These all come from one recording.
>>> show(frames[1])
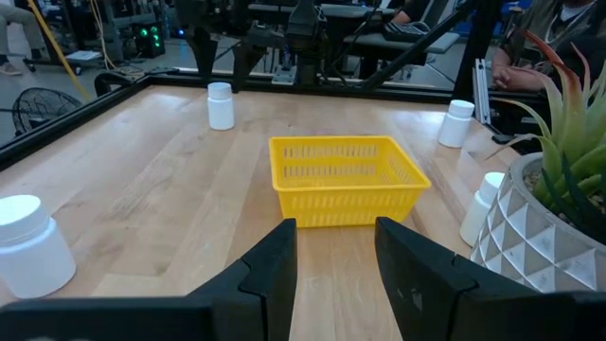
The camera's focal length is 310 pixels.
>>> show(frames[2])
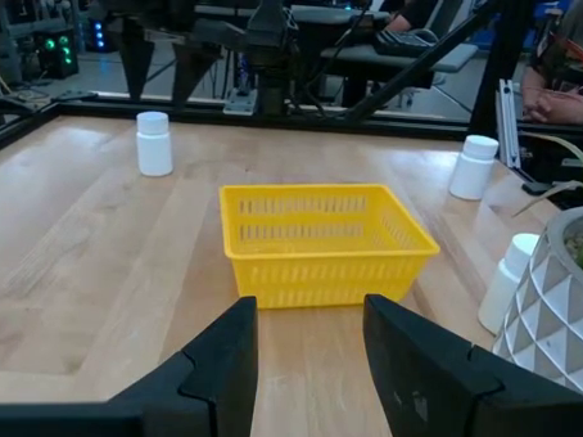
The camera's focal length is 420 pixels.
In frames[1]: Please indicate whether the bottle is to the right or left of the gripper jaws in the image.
Right.
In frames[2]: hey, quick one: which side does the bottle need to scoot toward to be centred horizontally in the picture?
Right.
